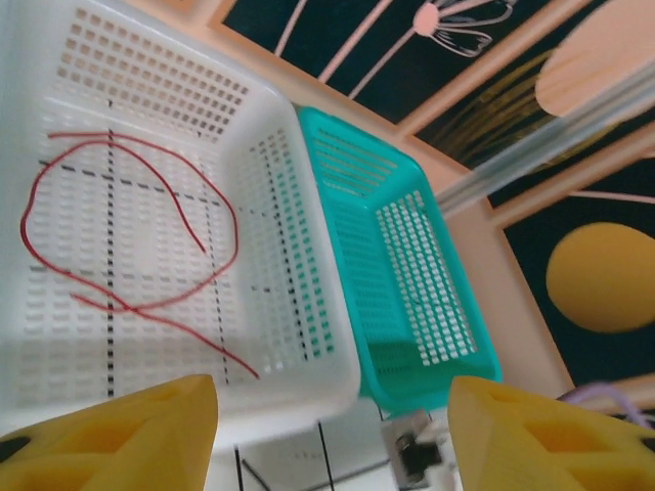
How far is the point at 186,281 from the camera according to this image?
0.379m

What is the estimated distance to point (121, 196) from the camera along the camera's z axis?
1.215ft

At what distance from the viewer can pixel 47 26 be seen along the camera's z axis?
31.6 centimetres

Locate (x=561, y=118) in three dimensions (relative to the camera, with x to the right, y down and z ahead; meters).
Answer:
(0.410, -0.226, 0.698)

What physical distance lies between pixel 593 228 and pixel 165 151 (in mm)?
671

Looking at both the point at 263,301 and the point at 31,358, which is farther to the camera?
the point at 263,301

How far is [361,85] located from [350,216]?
0.617 feet

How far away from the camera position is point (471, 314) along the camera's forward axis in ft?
1.771

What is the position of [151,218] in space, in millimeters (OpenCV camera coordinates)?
(-165, -28, 383)

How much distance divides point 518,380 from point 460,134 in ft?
1.464

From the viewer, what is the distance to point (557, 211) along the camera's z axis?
718 mm

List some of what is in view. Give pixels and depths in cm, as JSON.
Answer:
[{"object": "white basket", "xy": [297, 338], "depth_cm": 36.7}]

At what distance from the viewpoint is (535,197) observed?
0.746 m

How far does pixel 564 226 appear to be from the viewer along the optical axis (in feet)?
2.318

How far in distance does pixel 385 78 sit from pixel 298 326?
1.167ft

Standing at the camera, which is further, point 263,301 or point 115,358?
point 263,301

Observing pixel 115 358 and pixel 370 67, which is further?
pixel 370 67

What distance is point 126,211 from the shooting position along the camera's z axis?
36.7cm
